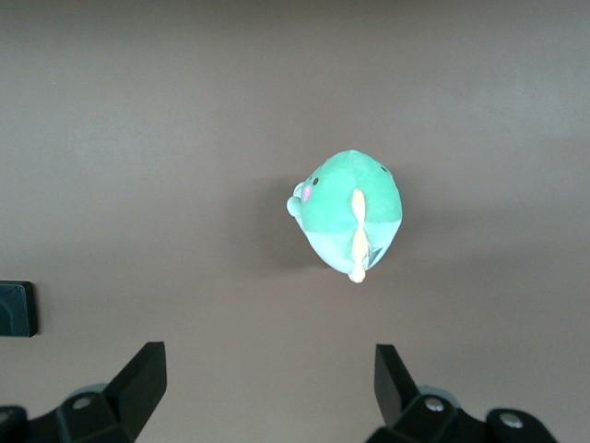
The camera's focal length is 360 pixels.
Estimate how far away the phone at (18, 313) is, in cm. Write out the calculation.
Real size ≈ 8.6 cm
Endpoints: (18, 281), (18, 336)
Size in the image = 336 - 281 = 55 px
Depth = focal length · real size / size in the image = 360 · 8.6 / 55 = 56.3 cm
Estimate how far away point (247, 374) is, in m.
0.555
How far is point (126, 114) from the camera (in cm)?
49.5
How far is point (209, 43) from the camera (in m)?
0.480
